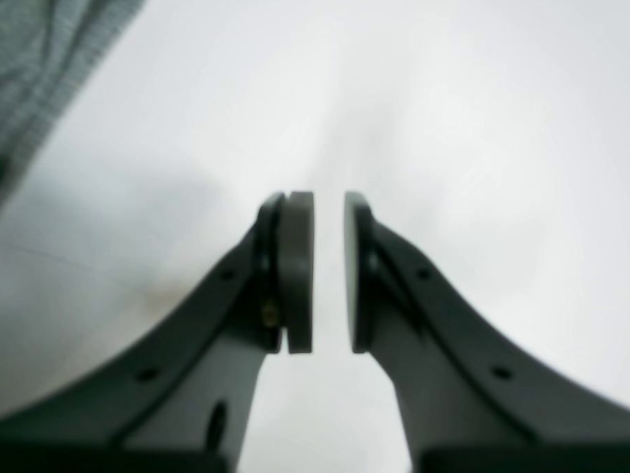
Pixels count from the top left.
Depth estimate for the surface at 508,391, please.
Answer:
5.2 centimetres
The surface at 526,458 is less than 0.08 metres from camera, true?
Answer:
yep
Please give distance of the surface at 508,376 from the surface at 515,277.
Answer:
18.5 centimetres
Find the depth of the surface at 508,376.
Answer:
5.6 centimetres
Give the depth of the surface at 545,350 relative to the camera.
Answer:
21.5 centimetres
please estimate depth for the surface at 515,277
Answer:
21.9 centimetres
